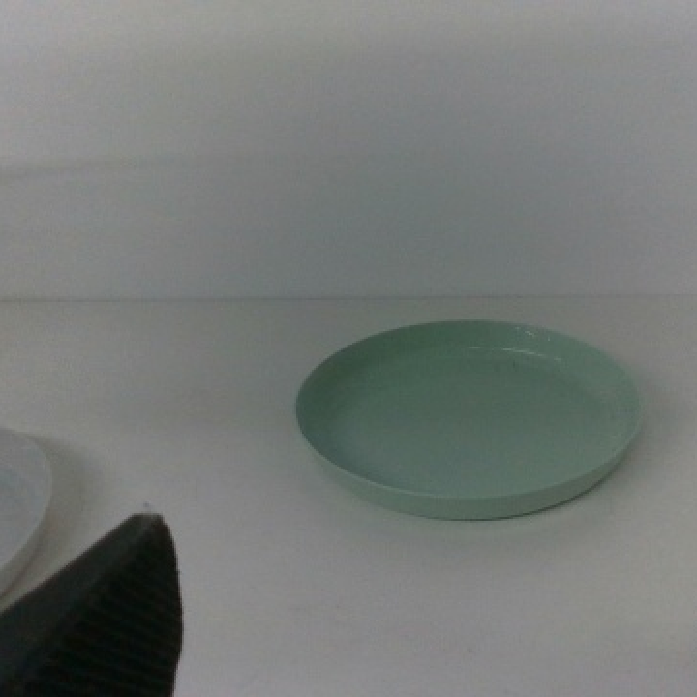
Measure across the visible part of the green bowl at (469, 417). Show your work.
True size ≈ 18.3 cm
Edges: (299, 420), (639, 420)
Size in pixels = 639 - 299 = 340 px
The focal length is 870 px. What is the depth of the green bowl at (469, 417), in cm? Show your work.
Distance = focal length × true size / size in pixels = 870 × 18.3 / 340 = 46.8 cm
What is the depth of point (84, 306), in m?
0.656
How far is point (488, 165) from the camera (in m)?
0.603
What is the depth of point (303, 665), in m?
0.335
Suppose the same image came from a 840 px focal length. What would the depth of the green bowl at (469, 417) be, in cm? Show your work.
Distance = focal length × true size / size in pixels = 840 × 18.3 / 340 = 45.2 cm
